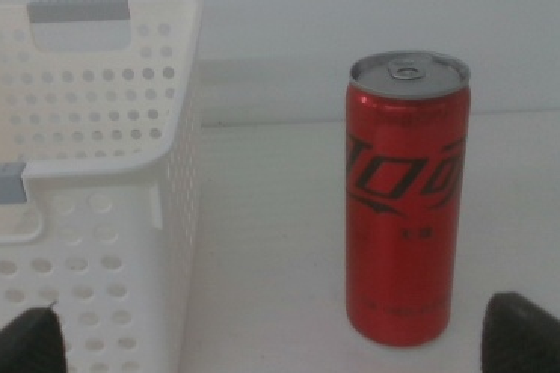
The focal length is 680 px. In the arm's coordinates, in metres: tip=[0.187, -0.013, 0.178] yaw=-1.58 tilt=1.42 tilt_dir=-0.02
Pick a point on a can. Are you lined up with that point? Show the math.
Can: at (403, 198)
Spot straight below the gripper: below the image
Error right in the image ≈ 0.066 m
Error up in the image ≈ 0.176 m
Image right, in the arm's axes = (cos(yaw), sin(yaw)) = (cos(-1.58), sin(-1.58)) = (-0.009, -1.000)
Image up, in the arm's axes = (-sin(yaw), cos(yaw)) = (1.000, -0.009)
Move = error right · image right + error up · image up = 0.066 · (-0.009, -1.000) + 0.176 · (1.000, -0.009) = (0.175, -0.068) m
Goal = tip + move = (0.187, -0.013) + (0.175, -0.068) = (0.362, -0.081) m
Distance to move = √(0.175² + (-0.068)²) = 0.188 m
Lined up (within 0.02 m)? 0.188 ≥ 0.02, so no
